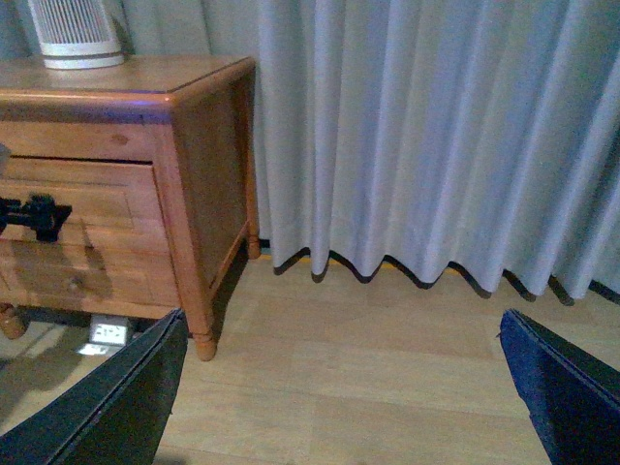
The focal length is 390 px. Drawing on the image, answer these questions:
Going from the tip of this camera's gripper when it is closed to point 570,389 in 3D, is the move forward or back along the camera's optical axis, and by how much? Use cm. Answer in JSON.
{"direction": "back", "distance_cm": 2.3}

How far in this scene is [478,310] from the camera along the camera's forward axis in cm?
90.0

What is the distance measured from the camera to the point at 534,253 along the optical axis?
0.868 m

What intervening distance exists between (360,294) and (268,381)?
1.076 ft

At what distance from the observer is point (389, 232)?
0.930m

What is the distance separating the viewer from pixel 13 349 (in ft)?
2.607

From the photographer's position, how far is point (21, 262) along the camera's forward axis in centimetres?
63.0

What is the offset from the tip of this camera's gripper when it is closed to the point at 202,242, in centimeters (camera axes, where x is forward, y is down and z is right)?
(52.3, -1.4, -18.1)

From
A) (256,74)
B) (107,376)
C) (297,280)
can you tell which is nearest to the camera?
(107,376)

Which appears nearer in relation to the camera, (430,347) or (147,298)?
(147,298)

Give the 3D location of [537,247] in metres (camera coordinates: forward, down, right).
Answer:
(0.855, 0.023, 0.507)

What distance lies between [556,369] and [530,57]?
2.512 ft

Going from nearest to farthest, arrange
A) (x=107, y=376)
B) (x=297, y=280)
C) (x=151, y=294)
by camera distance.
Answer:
1. (x=107, y=376)
2. (x=151, y=294)
3. (x=297, y=280)

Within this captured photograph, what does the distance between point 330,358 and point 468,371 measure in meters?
0.269

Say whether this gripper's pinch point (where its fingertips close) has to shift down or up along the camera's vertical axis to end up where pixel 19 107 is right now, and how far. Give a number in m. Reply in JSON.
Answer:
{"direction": "up", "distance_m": 0.186}

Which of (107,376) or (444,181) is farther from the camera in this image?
(444,181)

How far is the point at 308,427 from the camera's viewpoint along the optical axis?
2.124 feet

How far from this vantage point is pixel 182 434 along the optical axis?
637 mm

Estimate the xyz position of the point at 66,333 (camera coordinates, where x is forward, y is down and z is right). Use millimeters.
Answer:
(831, 210, -530)

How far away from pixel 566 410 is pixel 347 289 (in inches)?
35.27

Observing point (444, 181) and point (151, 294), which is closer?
point (151, 294)

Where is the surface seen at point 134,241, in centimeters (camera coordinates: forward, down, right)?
(57.8, 0.7, -26.5)

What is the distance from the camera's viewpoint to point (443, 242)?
873 millimetres

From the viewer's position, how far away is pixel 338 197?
896mm

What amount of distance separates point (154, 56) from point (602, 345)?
1.099 meters

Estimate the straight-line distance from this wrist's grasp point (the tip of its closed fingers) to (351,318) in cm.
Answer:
79.8

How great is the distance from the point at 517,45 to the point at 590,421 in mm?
766
